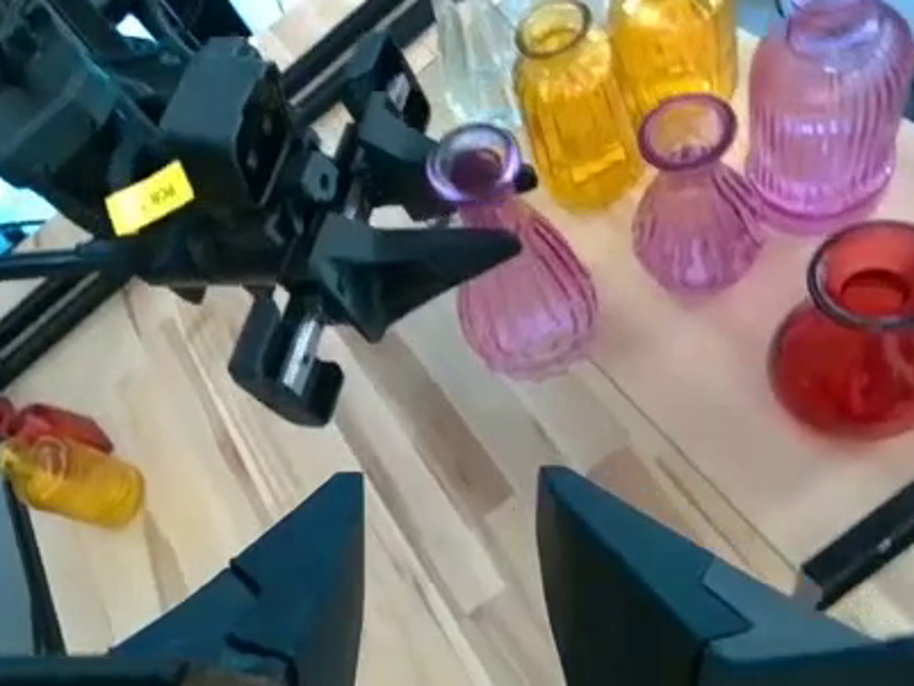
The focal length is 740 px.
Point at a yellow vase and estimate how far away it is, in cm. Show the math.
Position in the image: (573, 103)
Edges: (524, 118), (618, 91)
Span in pixels = sqrt((618 - 524)^2 + (118 - 91)^2) = 98 px
True span: about 4.8 cm
Depth = focal length * true span / span in pixels = 740 * 4.8 / 98 = 36.2 cm
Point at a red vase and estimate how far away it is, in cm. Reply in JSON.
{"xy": [860, 365], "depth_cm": 28.1}
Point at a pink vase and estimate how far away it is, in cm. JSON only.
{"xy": [532, 304], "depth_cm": 34.3}
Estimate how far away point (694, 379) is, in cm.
36.7
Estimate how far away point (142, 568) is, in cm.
65.1
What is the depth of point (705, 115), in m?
0.30
